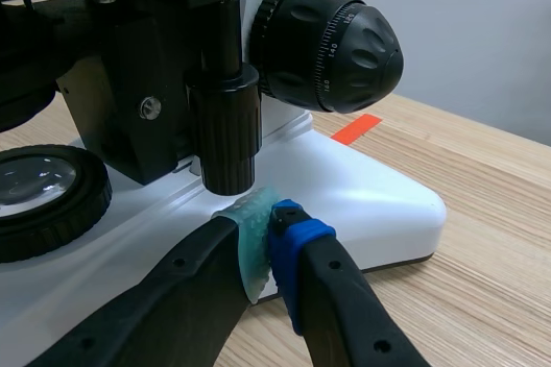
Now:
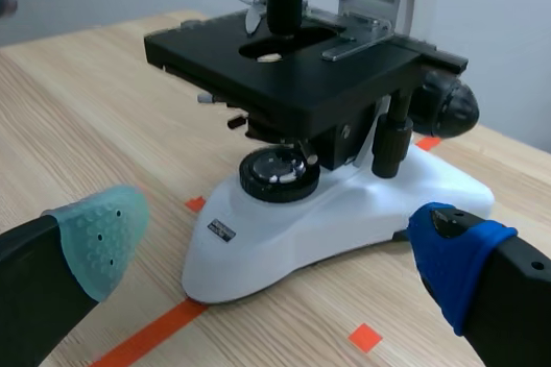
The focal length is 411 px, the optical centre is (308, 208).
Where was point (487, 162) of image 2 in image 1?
[437, 151]
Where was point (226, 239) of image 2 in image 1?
out of view
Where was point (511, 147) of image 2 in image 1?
[468, 129]
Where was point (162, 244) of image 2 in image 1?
out of view
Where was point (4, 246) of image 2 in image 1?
on the gripper
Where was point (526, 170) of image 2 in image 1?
[490, 159]
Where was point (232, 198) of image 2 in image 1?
out of view
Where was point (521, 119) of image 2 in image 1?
[477, 104]
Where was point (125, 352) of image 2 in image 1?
out of view
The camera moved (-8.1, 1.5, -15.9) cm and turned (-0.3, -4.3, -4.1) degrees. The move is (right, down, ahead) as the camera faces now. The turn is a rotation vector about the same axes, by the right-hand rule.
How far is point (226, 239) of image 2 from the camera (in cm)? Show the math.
Same point in image 1: out of view, so can't triangulate
Estimated depth ≈ 30.7 cm
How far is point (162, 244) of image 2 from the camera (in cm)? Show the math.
Same point in image 1: out of view, so can't triangulate
Estimated depth ≈ 37.4 cm
